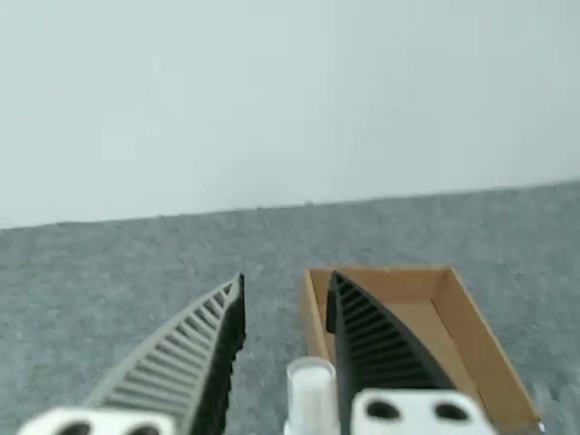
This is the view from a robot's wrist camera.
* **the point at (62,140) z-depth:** 41 cm
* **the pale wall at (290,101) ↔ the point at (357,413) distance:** 40 cm
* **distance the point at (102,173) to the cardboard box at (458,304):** 38 cm
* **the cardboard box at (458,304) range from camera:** 37 cm
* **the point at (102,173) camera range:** 44 cm
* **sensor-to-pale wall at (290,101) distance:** 44 cm
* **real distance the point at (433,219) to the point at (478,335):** 16 cm
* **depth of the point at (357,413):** 7 cm
